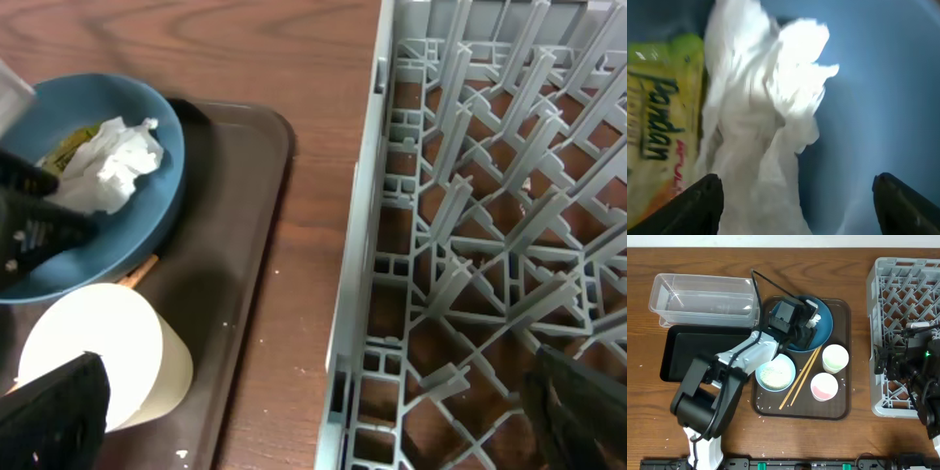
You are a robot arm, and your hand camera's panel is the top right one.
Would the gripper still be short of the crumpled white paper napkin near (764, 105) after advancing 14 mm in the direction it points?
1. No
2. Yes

2.

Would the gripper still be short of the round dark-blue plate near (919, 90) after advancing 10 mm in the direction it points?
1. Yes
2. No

1.

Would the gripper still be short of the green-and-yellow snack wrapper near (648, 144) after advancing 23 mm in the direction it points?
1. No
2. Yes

1.

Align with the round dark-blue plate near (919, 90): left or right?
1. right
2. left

1.

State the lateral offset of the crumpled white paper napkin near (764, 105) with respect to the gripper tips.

left by 1.4 cm

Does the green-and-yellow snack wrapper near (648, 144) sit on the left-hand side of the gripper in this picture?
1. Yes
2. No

1.

